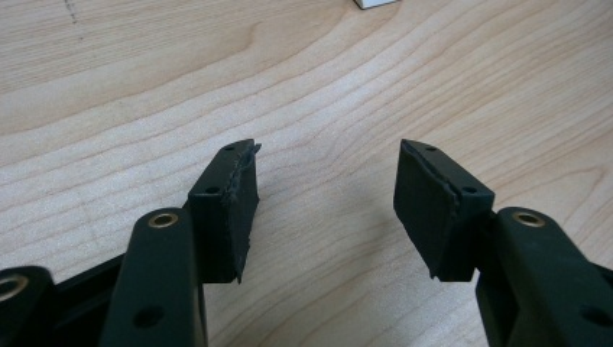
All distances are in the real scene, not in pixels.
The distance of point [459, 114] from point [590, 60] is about 9.6 cm.
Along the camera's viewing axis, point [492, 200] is 7.0 cm out.
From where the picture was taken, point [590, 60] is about 16.6 cm away.
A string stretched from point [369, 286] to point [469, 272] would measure 3.2 cm.
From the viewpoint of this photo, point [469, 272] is 7.8 cm away.
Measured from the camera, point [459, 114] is 13.7 cm away.
